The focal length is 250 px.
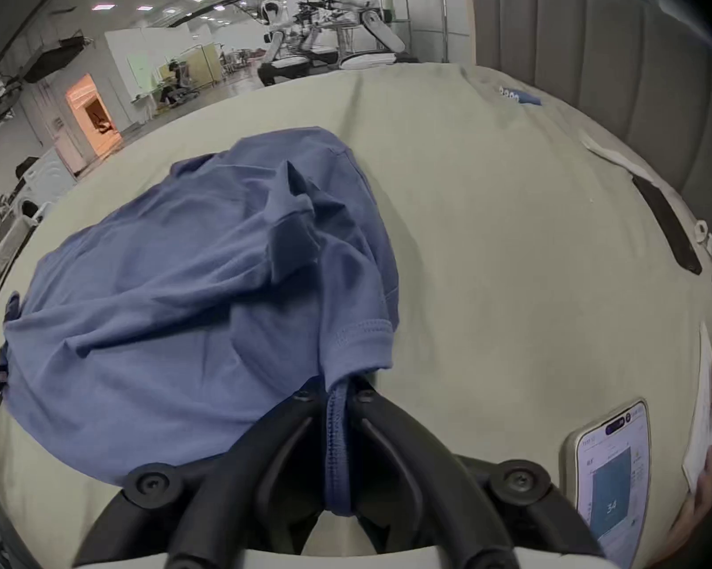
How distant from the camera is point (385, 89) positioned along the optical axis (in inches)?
15.03

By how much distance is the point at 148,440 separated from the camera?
13.1 centimetres

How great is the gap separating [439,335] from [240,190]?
0.252 m

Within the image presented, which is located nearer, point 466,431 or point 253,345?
point 466,431

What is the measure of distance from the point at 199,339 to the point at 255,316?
0.059m

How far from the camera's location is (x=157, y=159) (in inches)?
13.33

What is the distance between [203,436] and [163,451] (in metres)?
0.044

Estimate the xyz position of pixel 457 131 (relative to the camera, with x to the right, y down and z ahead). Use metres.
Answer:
(0.123, -0.178, 0.247)

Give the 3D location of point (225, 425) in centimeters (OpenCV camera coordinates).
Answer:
(-9.0, 10.1, 14.5)

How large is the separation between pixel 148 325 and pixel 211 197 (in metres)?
0.162

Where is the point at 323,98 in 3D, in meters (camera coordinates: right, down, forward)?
(-0.053, -0.338, 0.375)

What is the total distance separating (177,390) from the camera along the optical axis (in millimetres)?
158

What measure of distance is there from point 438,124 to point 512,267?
0.727 ft

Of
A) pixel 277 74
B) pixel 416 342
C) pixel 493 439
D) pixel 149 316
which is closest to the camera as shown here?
pixel 493 439

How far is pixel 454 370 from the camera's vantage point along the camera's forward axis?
4.33 inches

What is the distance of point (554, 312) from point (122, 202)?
0.513 metres

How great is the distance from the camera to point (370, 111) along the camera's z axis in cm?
30.3

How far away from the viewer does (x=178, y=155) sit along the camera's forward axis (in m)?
0.323

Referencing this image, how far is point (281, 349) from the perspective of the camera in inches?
6.64

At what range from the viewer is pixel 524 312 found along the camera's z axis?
4.78 inches

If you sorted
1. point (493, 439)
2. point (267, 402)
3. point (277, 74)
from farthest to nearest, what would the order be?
1. point (277, 74)
2. point (267, 402)
3. point (493, 439)

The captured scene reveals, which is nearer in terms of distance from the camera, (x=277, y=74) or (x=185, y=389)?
(x=185, y=389)

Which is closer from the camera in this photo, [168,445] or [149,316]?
[168,445]
